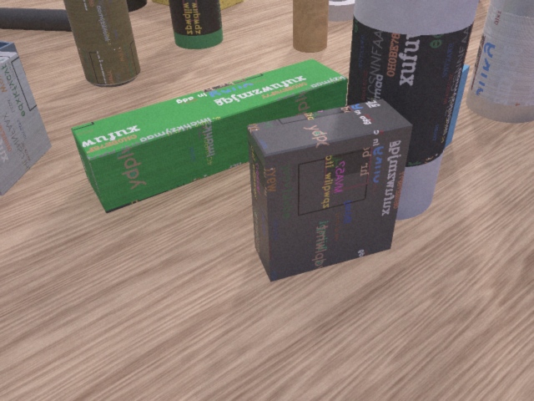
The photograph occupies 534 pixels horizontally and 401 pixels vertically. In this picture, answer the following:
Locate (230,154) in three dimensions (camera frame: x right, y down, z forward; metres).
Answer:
(-0.026, -0.032, 0.338)

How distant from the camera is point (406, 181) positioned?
27.8 cm

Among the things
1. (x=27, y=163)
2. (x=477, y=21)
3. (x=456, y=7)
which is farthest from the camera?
(x=477, y=21)

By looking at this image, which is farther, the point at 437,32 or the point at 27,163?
the point at 27,163

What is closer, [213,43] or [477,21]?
[213,43]

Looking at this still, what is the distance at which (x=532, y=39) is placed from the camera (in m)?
0.34

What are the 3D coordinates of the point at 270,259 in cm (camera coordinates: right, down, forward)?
(0.2, 3.1, 24.9)

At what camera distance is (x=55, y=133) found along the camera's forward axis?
0.39 meters

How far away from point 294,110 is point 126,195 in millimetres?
133

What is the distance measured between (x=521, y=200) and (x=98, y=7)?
0.36 meters

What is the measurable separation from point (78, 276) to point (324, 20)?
358mm

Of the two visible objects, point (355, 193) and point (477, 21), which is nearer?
point (355, 193)

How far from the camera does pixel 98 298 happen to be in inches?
10.06

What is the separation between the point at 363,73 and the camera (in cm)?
25.1

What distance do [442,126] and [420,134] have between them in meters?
0.01

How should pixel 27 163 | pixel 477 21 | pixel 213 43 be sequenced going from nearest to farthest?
pixel 27 163
pixel 213 43
pixel 477 21

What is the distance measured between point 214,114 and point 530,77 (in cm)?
23.6

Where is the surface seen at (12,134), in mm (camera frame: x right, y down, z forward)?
(-176, -45, 332)

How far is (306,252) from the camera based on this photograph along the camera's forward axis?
0.26m

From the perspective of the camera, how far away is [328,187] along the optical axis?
9.12 inches

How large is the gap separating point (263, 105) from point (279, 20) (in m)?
0.30

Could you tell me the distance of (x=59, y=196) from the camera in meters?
0.33

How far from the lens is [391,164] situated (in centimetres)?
23.6
